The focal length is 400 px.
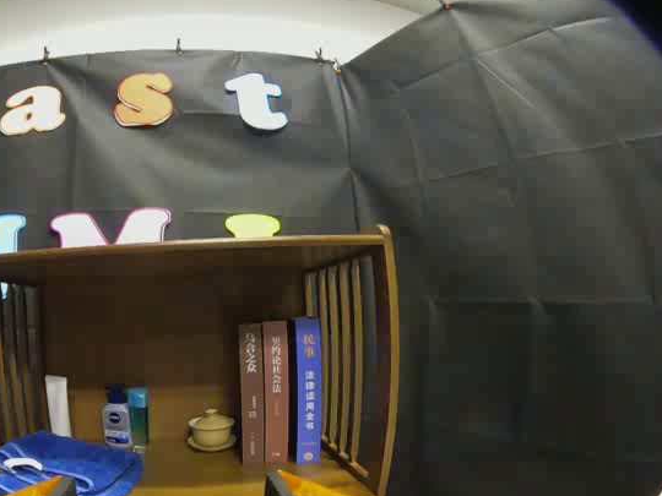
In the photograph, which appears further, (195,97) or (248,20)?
(248,20)

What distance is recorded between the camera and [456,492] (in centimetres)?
90.6

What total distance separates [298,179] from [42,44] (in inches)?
46.62

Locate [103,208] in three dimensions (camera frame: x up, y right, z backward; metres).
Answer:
(0.149, -0.635, -1.017)

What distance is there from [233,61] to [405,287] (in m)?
1.106

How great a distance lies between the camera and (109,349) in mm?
650

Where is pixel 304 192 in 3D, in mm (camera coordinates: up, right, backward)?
(203, -77, -1295)

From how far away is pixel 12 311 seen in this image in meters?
0.484

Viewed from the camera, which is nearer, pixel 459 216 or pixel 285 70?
pixel 459 216

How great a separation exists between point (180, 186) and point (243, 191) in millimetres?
191

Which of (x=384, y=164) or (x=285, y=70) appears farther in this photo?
(x=285, y=70)

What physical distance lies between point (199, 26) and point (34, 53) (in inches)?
26.72

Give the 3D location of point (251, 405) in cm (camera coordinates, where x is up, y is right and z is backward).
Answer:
(-28.0, -11.1, -57.1)

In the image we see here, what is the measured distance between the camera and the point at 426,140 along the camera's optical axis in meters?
1.222

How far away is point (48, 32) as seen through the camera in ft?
3.702

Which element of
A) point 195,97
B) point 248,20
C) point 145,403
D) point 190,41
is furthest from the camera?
point 248,20

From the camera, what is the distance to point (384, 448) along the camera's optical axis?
0.447 metres

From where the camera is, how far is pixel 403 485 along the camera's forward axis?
1038 millimetres

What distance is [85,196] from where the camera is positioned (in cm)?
100.3

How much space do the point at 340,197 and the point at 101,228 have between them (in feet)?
2.508

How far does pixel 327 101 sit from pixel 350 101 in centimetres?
9.2

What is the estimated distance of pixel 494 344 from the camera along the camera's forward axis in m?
0.955

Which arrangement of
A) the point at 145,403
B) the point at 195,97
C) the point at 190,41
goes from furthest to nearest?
the point at 190,41 → the point at 195,97 → the point at 145,403
